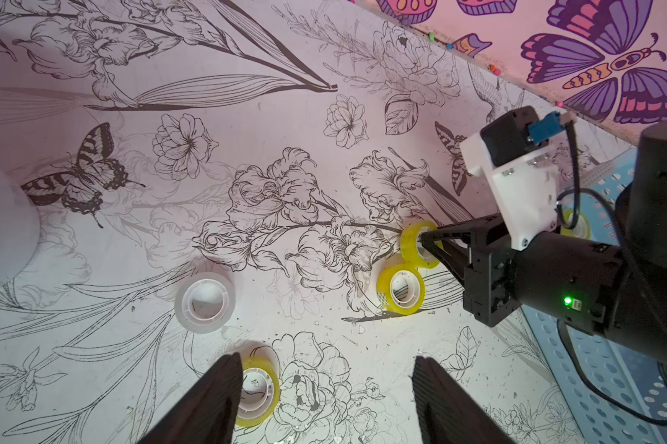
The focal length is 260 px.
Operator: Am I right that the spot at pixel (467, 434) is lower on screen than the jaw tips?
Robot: Yes.
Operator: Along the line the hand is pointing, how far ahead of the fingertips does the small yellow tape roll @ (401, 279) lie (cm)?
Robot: It's 16.5 cm.
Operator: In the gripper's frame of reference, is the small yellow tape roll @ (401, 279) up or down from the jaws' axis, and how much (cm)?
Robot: You'd move 9.0 cm down.
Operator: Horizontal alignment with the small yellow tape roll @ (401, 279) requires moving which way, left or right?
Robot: Looks like right.
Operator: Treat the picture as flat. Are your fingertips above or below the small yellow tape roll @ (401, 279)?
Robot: The fingertips appear below the small yellow tape roll @ (401, 279) in the picture.
